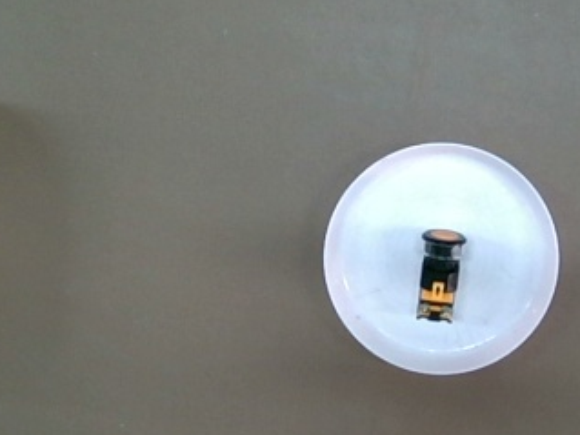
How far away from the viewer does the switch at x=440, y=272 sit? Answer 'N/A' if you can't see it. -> From the lens, the switch at x=440, y=272 is about 20.6 inches away.
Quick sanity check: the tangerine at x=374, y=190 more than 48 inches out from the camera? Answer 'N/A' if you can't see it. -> N/A
